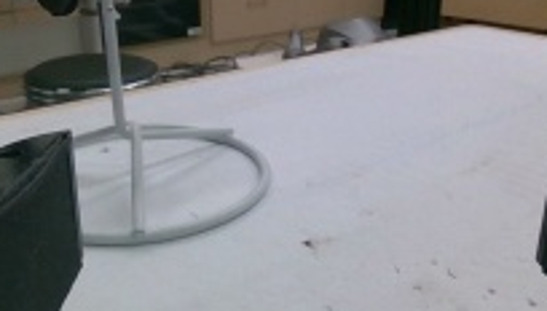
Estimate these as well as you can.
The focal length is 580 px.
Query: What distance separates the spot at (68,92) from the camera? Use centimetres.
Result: Approx. 123.2 centimetres.
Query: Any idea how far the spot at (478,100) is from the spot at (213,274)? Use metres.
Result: Approx. 0.286 metres.
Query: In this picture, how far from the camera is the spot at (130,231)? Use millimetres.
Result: Approx. 252 millimetres.
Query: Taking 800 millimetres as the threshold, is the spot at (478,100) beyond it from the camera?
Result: No.
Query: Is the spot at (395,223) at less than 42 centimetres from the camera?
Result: Yes.
